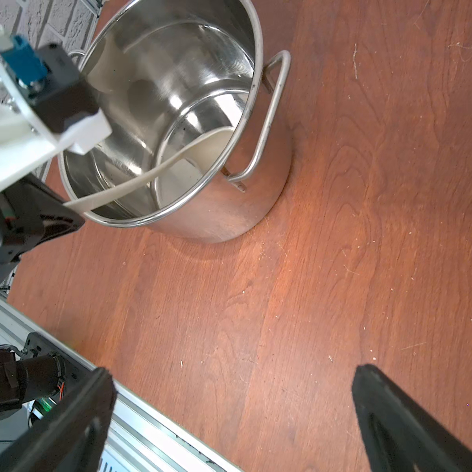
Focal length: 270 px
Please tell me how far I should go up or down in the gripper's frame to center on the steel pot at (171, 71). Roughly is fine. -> up 11 centimetres
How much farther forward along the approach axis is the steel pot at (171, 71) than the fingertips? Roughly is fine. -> ~39 centimetres
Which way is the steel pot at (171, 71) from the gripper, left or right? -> left
